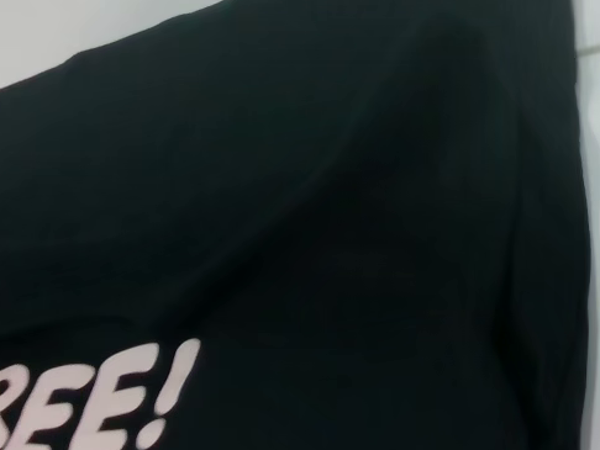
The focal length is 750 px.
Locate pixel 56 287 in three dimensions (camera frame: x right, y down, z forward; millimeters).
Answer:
(-132, 34, 419)

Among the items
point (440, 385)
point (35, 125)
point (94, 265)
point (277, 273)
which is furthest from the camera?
point (35, 125)

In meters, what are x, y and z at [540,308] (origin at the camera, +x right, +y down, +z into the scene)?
(0.085, 0.030, 0.262)

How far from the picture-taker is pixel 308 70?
459 mm

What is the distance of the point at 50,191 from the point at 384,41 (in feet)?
0.805

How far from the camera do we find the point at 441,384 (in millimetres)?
261

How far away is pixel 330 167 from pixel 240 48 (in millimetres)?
196

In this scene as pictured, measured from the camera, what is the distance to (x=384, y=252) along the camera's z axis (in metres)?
0.318

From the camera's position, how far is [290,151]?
0.406 m

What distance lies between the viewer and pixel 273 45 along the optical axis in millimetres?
503

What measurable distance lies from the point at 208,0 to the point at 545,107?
1.233 ft

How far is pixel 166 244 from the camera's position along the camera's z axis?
0.397m

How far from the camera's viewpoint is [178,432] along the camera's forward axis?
0.998ft

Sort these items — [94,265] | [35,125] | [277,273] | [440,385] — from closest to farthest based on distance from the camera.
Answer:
[440,385] < [277,273] < [94,265] < [35,125]

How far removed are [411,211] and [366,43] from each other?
16.2 cm

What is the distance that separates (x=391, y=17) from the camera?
0.454m

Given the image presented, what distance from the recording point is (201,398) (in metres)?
0.311

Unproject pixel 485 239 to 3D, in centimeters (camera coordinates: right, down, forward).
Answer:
(7.4, 0.6, 29.4)

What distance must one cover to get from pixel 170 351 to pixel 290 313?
2.34 inches

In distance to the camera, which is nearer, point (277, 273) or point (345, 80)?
point (277, 273)

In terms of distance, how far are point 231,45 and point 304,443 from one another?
0.337m

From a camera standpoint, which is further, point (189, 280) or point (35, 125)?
point (35, 125)

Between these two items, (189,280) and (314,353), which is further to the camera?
(189,280)
